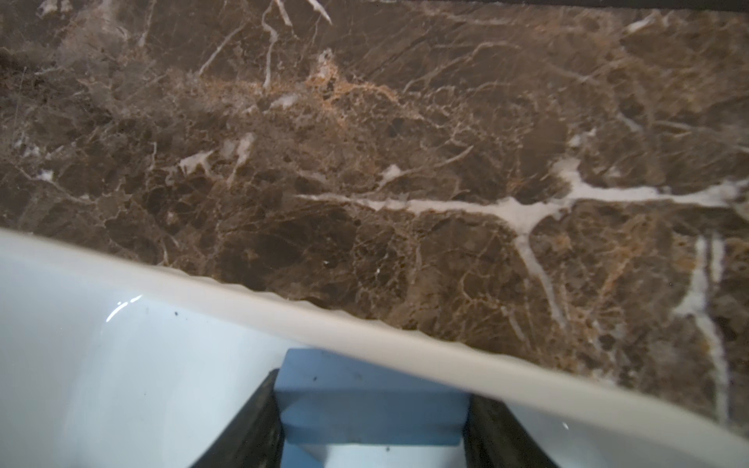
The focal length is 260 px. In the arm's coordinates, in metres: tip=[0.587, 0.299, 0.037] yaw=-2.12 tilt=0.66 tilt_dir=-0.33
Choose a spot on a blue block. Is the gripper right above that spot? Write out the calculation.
Blue block: pixel (371, 389)
Spot straight below the gripper: (374, 381)
Error right in the picture ≈ 0.003 m
Error up in the picture ≈ 0.005 m (measured parallel to the ground, though from here the point appears below the landing spot)
Picture right, in the arm's axes = (cos(yaw), sin(yaw)) = (cos(-2.12), sin(-2.12)) = (-0.522, -0.853)
Picture up, in the arm's axes = (-sin(yaw), cos(yaw)) = (0.853, -0.522)
Move = error right * picture right + error up * picture up = 0.003 * (-0.522, -0.853) + 0.005 * (0.853, -0.522) = (0.003, -0.005) m
Target = tip + move = (0.587, 0.299) + (0.003, -0.005) = (0.590, 0.294) m
Distance to move = sqrt(0.003^2 + (-0.005)^2) = 0.006 m
Lined up (within 0.02 m)? 0.006 < 0.02, so yes
